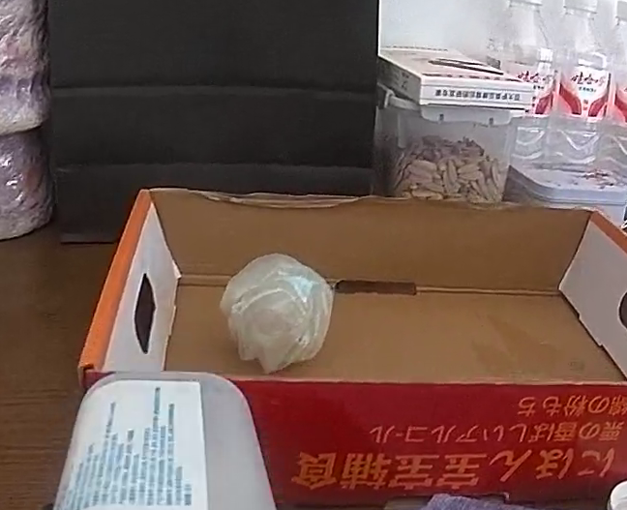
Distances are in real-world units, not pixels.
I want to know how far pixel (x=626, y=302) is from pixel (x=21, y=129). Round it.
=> 0.46 metres
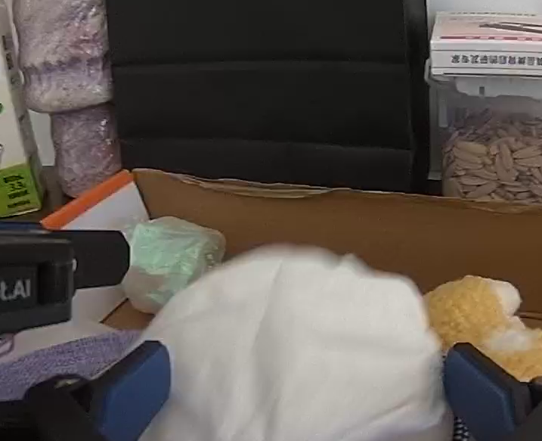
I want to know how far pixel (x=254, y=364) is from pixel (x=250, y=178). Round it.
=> 0.33 metres
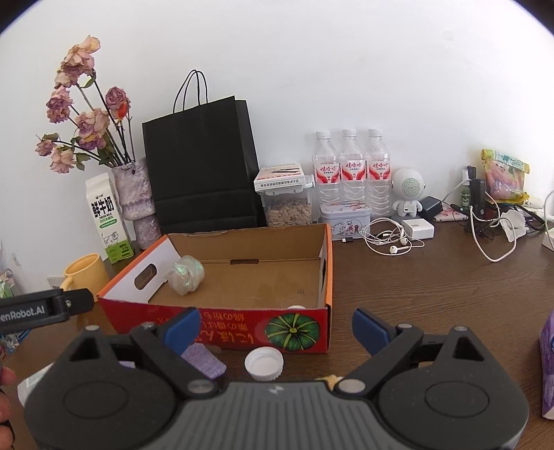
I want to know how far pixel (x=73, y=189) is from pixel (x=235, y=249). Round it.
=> 0.74 metres
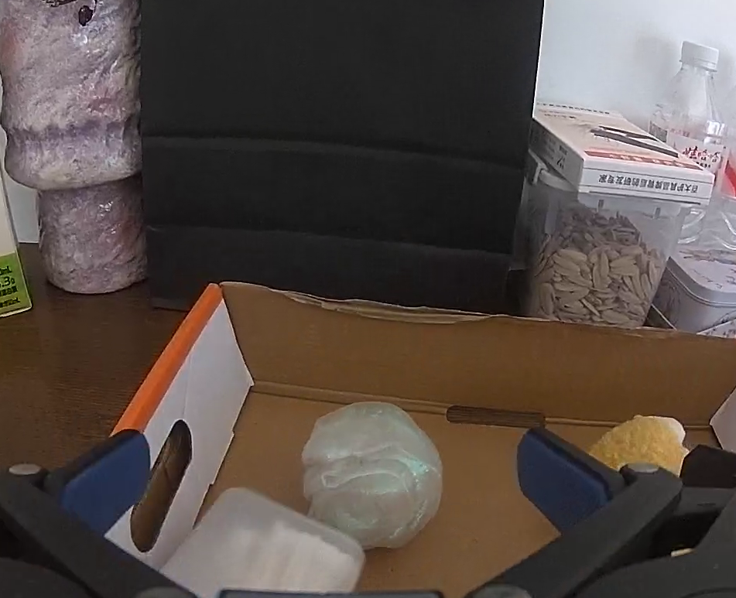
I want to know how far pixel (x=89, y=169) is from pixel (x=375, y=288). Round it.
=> 0.22 metres
